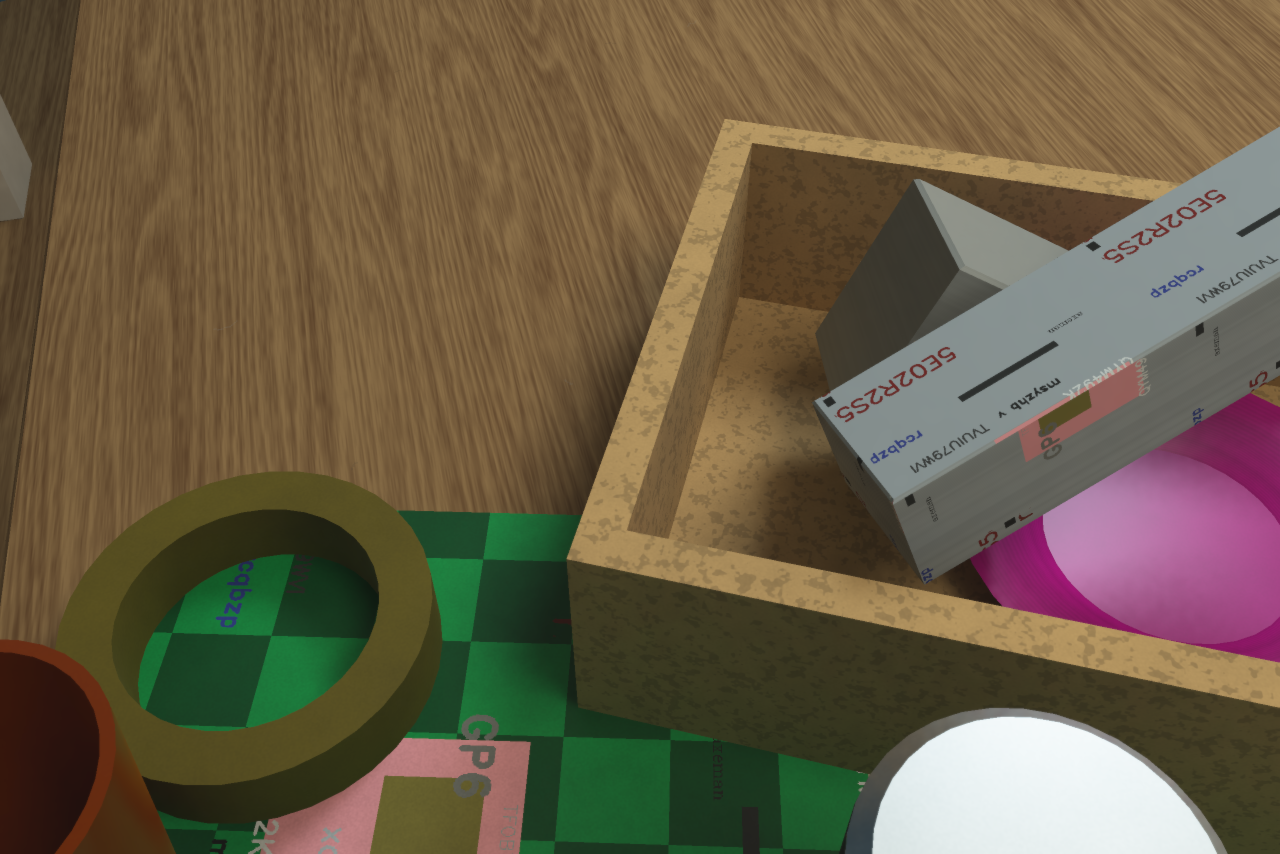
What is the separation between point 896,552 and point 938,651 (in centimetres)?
10.2

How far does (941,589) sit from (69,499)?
11.62 inches

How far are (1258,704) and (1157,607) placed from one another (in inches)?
3.92

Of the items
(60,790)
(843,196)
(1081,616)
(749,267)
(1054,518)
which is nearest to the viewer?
(60,790)

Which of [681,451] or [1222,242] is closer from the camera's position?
[1222,242]

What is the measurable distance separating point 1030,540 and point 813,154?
15.0cm

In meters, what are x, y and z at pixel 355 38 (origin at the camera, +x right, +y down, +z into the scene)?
(-0.148, -0.202, 0.609)

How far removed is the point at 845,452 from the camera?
1.012 feet

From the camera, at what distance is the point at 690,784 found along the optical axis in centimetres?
33.2

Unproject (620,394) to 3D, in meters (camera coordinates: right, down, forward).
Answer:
(-0.007, -0.012, 0.438)

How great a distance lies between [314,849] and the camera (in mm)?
320

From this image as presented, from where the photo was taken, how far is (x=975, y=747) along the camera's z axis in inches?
8.18

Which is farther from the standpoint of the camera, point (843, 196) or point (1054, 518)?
point (843, 196)

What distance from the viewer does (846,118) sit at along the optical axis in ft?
1.84

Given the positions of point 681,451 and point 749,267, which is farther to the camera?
point 749,267

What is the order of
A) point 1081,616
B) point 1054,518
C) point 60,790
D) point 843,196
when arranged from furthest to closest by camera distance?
point 843,196 → point 1054,518 → point 1081,616 → point 60,790

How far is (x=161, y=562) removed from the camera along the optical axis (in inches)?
14.14

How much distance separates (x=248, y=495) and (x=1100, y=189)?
11.71 inches

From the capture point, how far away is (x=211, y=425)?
16.83 inches

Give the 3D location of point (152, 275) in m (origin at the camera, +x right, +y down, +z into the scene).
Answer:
(-0.201, -0.062, 0.483)

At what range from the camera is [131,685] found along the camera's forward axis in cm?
34.5

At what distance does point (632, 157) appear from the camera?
53.9 centimetres

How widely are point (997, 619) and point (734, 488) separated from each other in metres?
0.13
